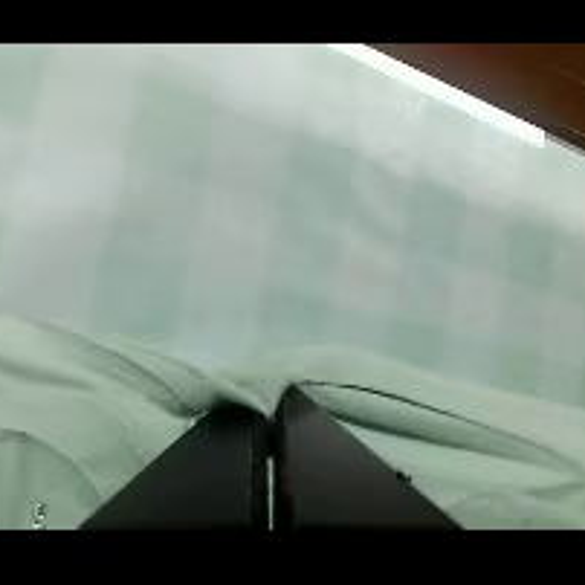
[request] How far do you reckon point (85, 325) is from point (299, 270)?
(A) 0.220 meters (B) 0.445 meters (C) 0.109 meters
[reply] C
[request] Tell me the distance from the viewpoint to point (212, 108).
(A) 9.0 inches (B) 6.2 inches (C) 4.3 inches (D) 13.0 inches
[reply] D
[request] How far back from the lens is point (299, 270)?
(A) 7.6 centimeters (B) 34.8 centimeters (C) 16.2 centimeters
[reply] B
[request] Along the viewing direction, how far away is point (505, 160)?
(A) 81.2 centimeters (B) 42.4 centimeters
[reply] B
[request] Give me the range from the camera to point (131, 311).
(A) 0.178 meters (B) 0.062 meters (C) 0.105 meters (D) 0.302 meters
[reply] D
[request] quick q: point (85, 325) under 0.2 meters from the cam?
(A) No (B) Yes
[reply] A
